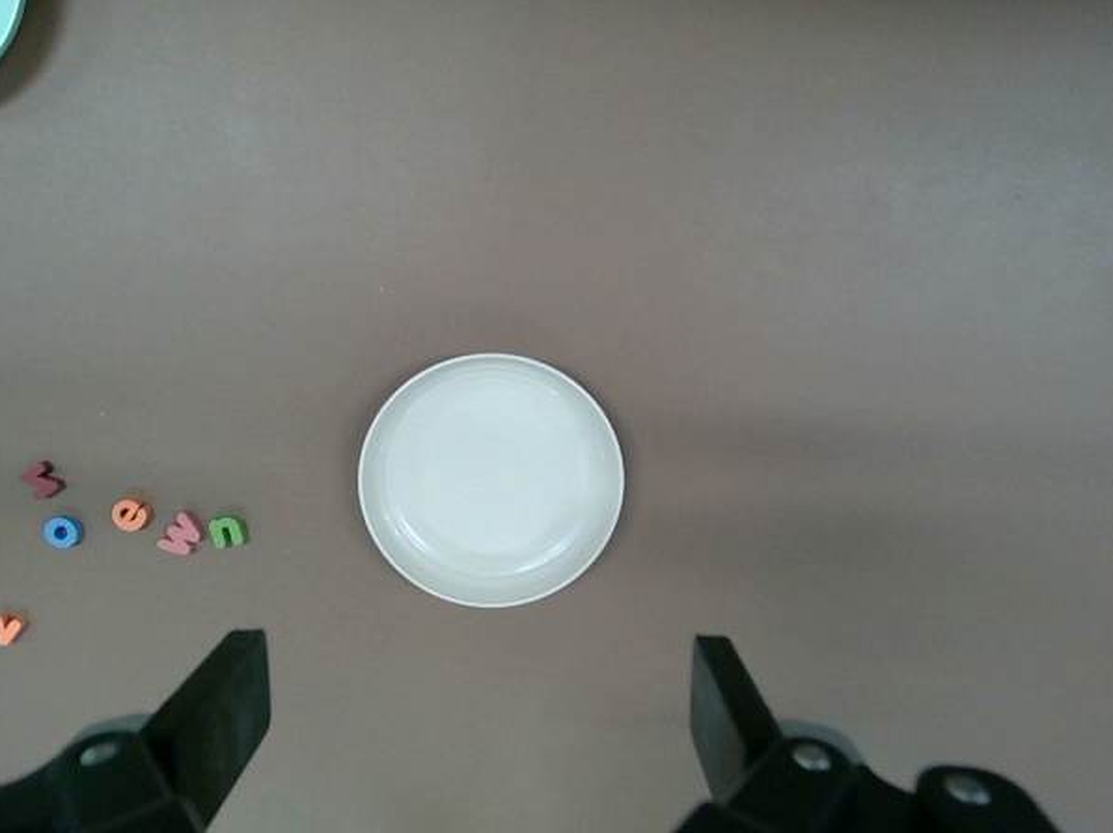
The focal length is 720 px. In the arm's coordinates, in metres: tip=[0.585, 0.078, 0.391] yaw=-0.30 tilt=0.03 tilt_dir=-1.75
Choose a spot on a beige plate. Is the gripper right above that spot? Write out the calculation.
Beige plate: pixel (489, 479)
Spot straight below the gripper: (512, 391)
Error right in the image ≈ -0.019 m
Error up in the image ≈ -0.070 m
Image right, in the arm's axes = (cos(yaw), sin(yaw)) = (cos(-0.30), sin(-0.30)) = (0.955, -0.296)
Image up, in the arm's axes = (-sin(yaw), cos(yaw)) = (0.296, 0.955)
Move = error right × image right + error up × image up = -0.019 × (0.955, -0.296) + (-0.070) × (0.296, 0.955) = (-0.039, -0.061) m
Target = tip + move = (0.585, 0.078) + (-0.039, -0.061) = (0.546, 0.017) m
Distance to move = √((-0.039)² + (-0.061)²) = 0.072 m
Lined up (within 0.02 m)? 0.072 ≥ 0.02, so no
